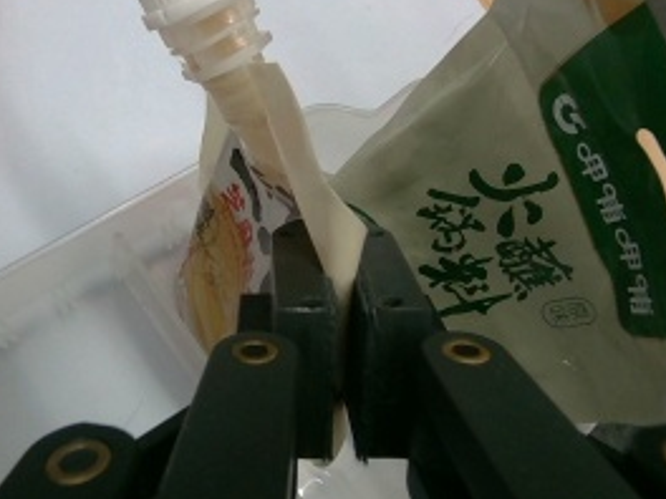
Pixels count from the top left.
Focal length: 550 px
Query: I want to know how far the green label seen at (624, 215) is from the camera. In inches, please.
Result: It's about 5.6 inches away.
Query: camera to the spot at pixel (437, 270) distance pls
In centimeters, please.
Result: About 19.8 centimeters from the camera.
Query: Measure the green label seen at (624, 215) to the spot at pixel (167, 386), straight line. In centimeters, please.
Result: Around 17.5 centimeters, point to point.
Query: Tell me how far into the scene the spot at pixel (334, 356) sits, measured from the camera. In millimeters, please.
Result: Roughly 81 millimeters.
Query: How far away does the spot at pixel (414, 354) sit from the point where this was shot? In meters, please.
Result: The depth is 0.078 meters.
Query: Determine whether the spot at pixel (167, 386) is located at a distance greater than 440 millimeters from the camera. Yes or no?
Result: No.
